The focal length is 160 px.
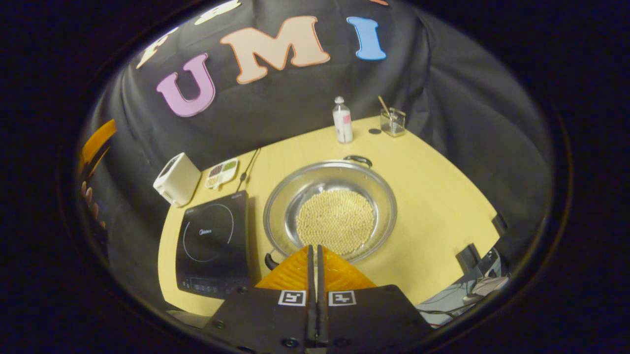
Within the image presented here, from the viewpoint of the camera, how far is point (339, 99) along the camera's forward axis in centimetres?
45.2

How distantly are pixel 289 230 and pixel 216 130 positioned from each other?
569 mm

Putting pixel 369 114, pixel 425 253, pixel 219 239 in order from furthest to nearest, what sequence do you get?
pixel 369 114
pixel 219 239
pixel 425 253

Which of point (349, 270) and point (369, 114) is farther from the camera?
point (369, 114)

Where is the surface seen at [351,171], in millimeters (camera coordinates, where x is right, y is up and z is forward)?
(84, 26, 370)

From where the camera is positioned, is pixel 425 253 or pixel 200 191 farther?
pixel 200 191

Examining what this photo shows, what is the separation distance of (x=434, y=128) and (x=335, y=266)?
3.316 ft

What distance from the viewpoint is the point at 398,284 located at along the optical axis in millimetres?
207

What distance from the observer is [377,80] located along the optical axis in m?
0.525

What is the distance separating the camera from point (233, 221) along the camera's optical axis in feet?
1.112

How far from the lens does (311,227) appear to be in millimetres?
352

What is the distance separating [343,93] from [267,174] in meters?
0.489

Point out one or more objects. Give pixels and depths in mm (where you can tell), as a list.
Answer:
- black induction cooktop (211, 243): 295 mm
- bottle (341, 120): 490 mm
- stick (385, 106): 518 mm
- white toaster (176, 178)
- wide steel pot (288, 196): 375 mm

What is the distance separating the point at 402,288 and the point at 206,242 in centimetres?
45.6

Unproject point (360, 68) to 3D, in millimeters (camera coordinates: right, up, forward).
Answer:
(185, 530, 472)

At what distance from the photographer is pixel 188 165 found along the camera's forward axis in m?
0.530

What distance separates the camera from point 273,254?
0.318 meters

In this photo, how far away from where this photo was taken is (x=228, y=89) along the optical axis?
17.16 inches
